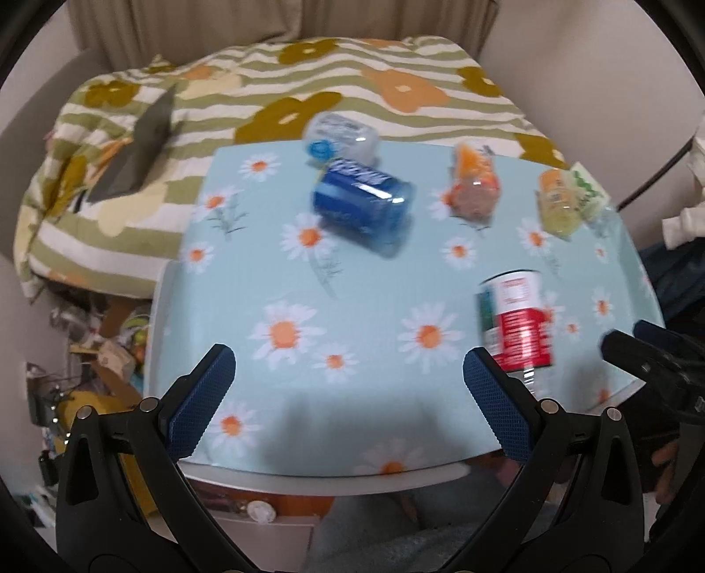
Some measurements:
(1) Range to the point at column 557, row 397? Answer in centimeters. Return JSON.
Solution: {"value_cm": 21.1}
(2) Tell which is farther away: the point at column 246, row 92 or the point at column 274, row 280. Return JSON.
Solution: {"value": "point at column 246, row 92"}
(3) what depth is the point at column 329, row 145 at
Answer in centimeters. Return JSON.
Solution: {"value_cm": 28.0}
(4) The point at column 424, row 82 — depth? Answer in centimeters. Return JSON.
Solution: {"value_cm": 77.5}
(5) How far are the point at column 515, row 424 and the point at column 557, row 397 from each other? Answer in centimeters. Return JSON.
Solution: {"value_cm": 24.8}
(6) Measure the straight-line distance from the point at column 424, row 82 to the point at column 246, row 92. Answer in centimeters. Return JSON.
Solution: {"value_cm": 61.6}
